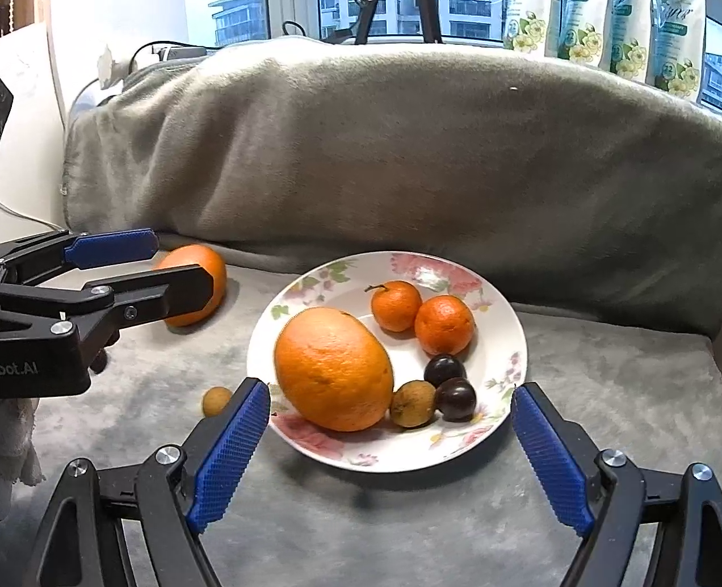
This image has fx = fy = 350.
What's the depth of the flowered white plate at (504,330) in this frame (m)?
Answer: about 0.22 metres
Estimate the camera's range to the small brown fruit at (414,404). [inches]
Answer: about 7 inches
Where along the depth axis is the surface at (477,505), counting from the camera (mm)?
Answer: about 157 millimetres
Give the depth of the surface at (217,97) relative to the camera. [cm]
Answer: about 24 centimetres
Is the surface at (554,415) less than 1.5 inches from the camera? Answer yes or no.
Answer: no
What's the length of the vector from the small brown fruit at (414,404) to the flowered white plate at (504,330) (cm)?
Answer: about 8 centimetres
